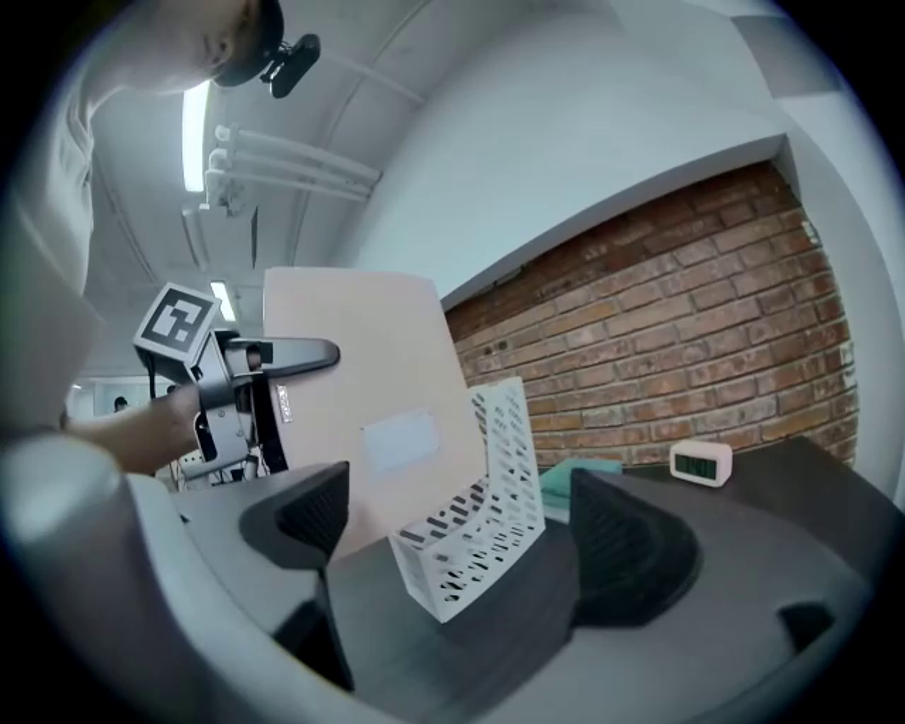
How wide do my fingers need to spread to hold the white label near [406, 439]?
Answer: 6.0 centimeters
From where this photo was taken, how far away is the white label near [406, 439]?
Answer: 23.7 centimeters
